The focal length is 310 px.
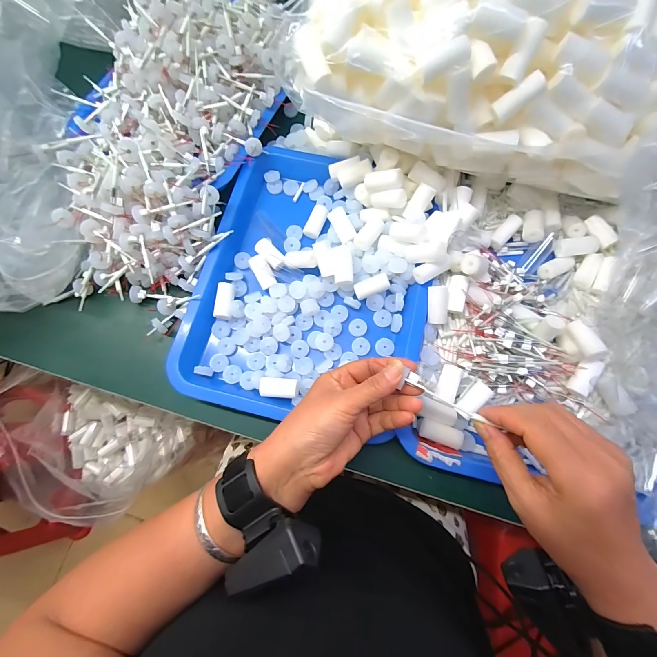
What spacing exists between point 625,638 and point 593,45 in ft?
1.388

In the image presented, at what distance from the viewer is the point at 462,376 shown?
338 mm

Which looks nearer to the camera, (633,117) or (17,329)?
(633,117)

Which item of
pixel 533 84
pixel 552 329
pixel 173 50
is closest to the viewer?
pixel 533 84

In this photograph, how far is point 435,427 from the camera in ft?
1.064

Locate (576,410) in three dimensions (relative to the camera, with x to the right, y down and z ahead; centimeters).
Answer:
(25.8, 8.6, 32.6)

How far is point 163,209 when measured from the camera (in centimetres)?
34.0

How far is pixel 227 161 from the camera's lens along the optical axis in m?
0.404

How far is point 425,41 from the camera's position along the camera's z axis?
26.0 cm

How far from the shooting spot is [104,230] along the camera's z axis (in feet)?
1.198

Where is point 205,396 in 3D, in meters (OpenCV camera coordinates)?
(-0.136, 0.076, 0.347)

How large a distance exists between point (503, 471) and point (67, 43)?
0.786 m

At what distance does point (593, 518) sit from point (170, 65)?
0.565 meters

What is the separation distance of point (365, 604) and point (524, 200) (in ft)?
1.493

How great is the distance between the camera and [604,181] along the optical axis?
318 millimetres

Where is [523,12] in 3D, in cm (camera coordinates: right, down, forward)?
(15.1, -24.5, 24.2)

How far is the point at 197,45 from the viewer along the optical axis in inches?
14.21

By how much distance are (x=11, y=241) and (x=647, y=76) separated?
62.0 cm

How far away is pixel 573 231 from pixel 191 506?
482mm

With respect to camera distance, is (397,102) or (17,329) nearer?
(397,102)

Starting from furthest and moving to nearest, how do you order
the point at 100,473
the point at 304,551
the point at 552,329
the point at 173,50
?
the point at 100,473 → the point at 173,50 → the point at 552,329 → the point at 304,551

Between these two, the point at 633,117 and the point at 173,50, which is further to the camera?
the point at 173,50

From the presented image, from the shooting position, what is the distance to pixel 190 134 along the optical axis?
0.398m
